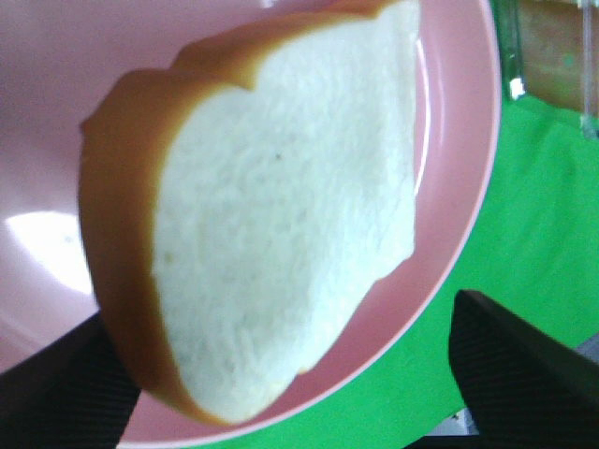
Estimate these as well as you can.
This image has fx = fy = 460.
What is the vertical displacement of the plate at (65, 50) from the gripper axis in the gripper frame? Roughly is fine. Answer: A correction of 7 cm up.
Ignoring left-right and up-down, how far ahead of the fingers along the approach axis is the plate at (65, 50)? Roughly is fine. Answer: Around 4 cm forward.
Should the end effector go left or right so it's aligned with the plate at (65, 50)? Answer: From what I can see, left.
